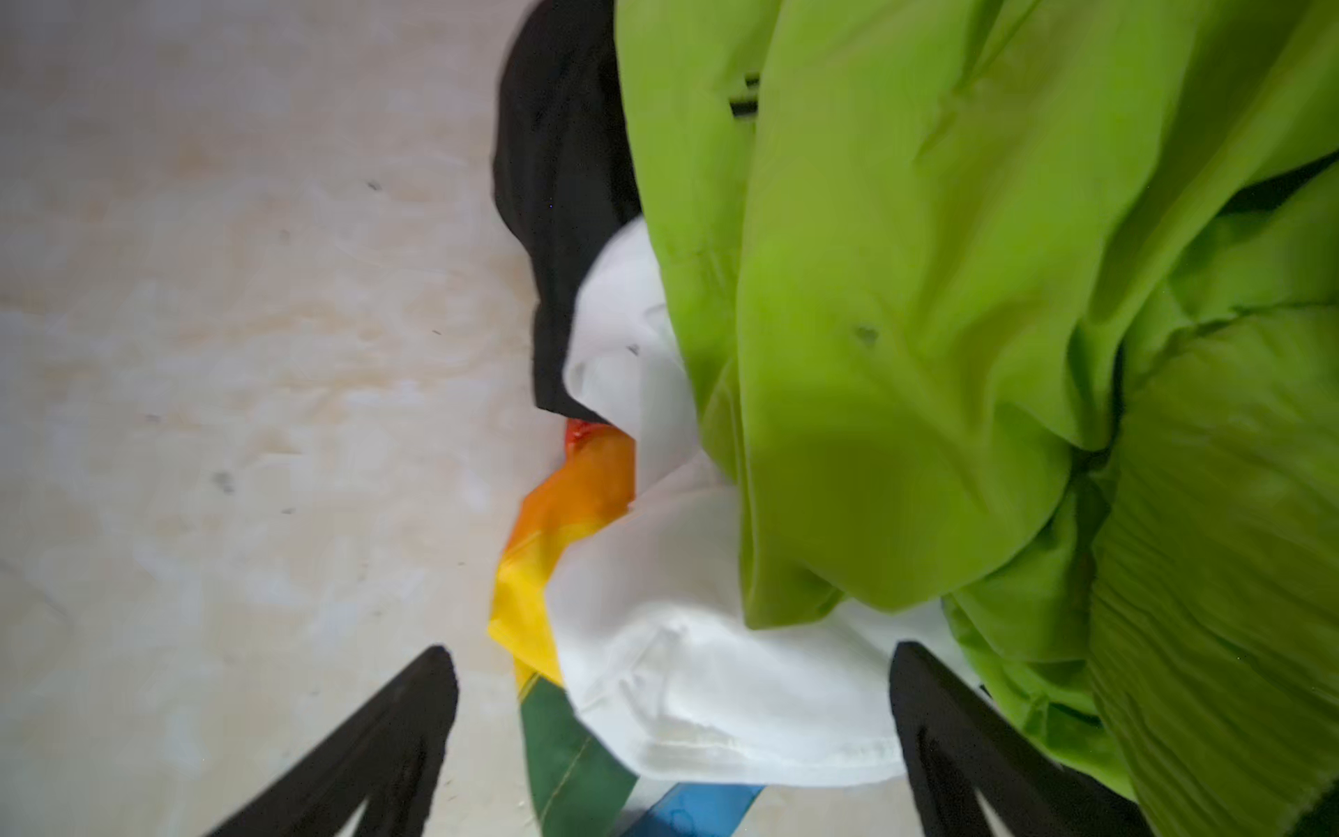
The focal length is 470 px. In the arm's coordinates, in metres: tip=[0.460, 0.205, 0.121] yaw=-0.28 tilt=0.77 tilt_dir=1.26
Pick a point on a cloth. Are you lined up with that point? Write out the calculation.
Cloth: at (704, 699)
Spot straight below the gripper: (668, 650)
Offset right in the picture ≈ 0.009 m
Offset up in the picture ≈ -0.011 m
Picture right, in the arm's axes = (cos(yaw), sin(yaw)) = (cos(-0.28), sin(-0.28)) = (0.961, -0.276)
Picture up, in the arm's axes = (-sin(yaw), cos(yaw)) = (0.276, 0.961)
Move = offset right × picture right + offset up × picture up = 0.009 × (0.961, -0.276) + (-0.011) × (0.276, 0.961) = (0.006, -0.013) m
Target = tip + move = (0.460, 0.205) + (0.006, -0.013) = (0.466, 0.192) m
Distance to move = √(0.006² + (-0.013)²) = 0.014 m
Lined up (within 0.02 m)? 0.014 < 0.02, so yes
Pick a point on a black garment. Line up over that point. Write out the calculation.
Black garment: at (565, 187)
Spot straight below the gripper: (668, 650)
Offset right in the picture ≈ -0.035 m
Offset up in the picture ≈ 0.137 m
Picture right, in the arm's axes = (cos(yaw), sin(yaw)) = (cos(-0.28), sin(-0.28)) = (0.961, -0.276)
Picture up, in the arm's axes = (-sin(yaw), cos(yaw)) = (0.276, 0.961)
Move = offset right × picture right + offset up × picture up = -0.035 × (0.961, -0.276) + 0.137 × (0.276, 0.961) = (0.004, 0.141) m
Target = tip + move = (0.460, 0.205) + (0.004, 0.141) = (0.464, 0.346) m
Distance to move = √(0.004² + 0.141²) = 0.141 m
Lined up already (within 0.02 m)? 0.141 ≥ 0.02, so no
